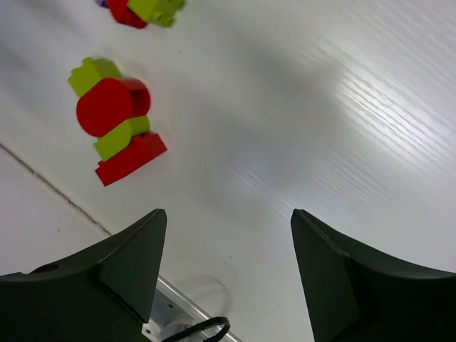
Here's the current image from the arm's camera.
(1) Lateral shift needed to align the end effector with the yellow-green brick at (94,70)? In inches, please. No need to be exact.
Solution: Estimate: 4 in to the left.
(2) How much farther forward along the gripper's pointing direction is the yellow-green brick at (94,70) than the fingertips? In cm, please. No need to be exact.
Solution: 14 cm or so.
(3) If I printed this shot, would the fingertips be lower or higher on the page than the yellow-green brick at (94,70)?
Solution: In the shot, the fingertips appear lower than the yellow-green brick at (94,70).
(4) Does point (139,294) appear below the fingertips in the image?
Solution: Yes.
